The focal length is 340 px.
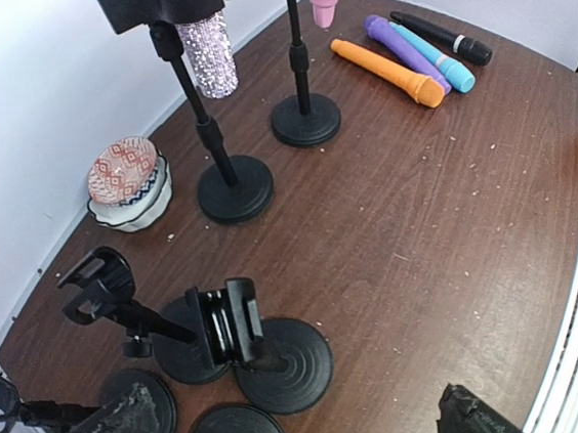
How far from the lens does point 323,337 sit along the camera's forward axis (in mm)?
374

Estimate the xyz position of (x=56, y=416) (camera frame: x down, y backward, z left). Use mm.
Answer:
(173, -221, 206)

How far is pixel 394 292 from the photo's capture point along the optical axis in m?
0.393

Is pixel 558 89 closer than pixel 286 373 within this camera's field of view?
No

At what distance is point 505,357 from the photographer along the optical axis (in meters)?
0.333

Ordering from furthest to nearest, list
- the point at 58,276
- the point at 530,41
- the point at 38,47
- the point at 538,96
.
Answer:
the point at 530,41
the point at 538,96
the point at 58,276
the point at 38,47

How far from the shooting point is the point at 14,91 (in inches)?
13.74

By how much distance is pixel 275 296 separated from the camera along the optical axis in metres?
0.410

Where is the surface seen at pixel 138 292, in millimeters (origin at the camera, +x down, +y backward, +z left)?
(102, -435, 206)

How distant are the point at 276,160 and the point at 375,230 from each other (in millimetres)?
180

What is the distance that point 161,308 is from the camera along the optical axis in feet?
1.377

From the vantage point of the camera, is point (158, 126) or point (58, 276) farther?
point (158, 126)

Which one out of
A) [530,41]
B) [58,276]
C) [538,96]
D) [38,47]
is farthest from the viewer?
[530,41]

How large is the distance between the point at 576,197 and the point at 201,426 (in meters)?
0.618

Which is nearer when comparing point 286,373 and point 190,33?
point 190,33

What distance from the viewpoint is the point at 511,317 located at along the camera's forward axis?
1.159ft

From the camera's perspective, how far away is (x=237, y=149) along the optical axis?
1.726ft

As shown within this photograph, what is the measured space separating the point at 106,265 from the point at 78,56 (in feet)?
1.282

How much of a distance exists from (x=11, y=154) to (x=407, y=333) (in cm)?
58.2

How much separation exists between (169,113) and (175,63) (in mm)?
349

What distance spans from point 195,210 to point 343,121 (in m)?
0.265

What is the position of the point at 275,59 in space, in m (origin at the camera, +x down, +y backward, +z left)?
(-0.305, -0.625, 0.027)

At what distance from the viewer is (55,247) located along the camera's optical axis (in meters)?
0.497
